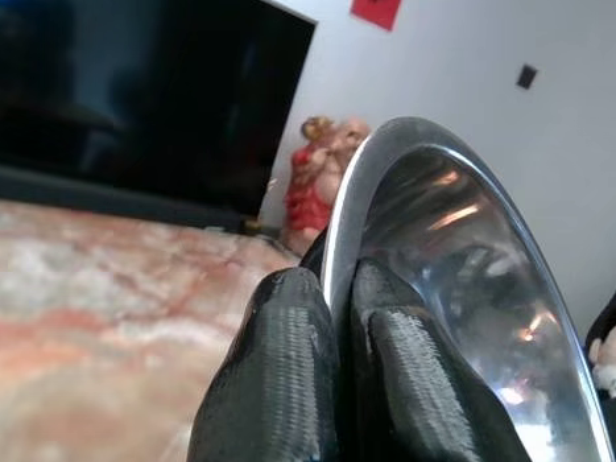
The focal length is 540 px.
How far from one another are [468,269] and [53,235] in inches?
25.77

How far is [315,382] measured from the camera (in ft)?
0.203

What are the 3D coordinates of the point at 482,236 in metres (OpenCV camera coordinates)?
(0.065, 0.002, 0.203)

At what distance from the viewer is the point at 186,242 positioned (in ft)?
2.894

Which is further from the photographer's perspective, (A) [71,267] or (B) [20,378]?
(A) [71,267]

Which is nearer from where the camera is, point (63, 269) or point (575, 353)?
point (575, 353)

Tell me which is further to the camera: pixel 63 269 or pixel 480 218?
pixel 63 269

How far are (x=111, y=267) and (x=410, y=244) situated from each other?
0.566 meters

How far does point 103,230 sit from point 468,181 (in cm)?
72.4

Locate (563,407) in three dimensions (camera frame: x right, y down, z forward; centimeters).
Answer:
(10.1, 7.0, 21.1)

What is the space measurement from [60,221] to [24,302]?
291 millimetres

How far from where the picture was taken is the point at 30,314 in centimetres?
50.3

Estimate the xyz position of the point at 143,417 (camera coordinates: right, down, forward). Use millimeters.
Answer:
(-131, 149, 411)

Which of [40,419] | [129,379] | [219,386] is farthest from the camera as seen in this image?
[129,379]

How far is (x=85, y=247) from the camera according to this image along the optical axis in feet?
2.324

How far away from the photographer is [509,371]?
21.4cm

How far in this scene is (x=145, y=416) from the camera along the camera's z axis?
1.354ft

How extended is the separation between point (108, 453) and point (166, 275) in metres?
0.363

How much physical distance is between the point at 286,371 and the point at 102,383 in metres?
0.425

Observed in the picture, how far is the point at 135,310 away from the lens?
22.72 inches

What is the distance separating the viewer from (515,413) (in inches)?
8.25

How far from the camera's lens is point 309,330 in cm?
6.9

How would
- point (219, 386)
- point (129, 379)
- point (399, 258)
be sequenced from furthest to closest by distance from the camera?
1. point (129, 379)
2. point (399, 258)
3. point (219, 386)
